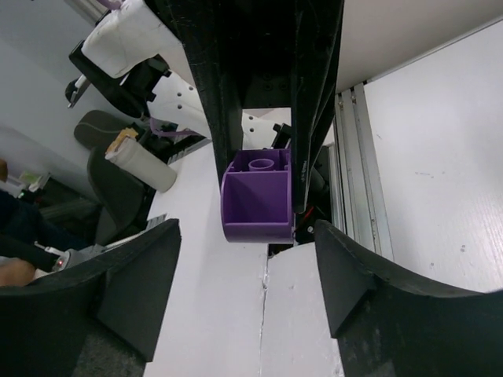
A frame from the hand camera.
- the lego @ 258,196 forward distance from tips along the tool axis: 10 millimeters
